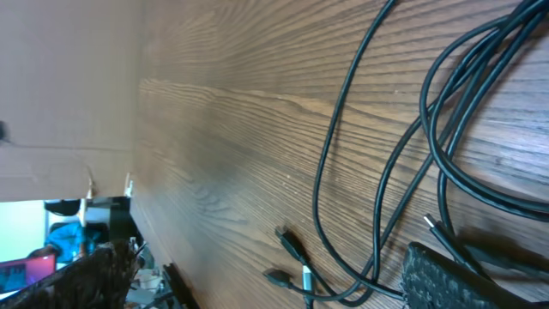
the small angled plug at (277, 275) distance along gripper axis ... 145 millimeters
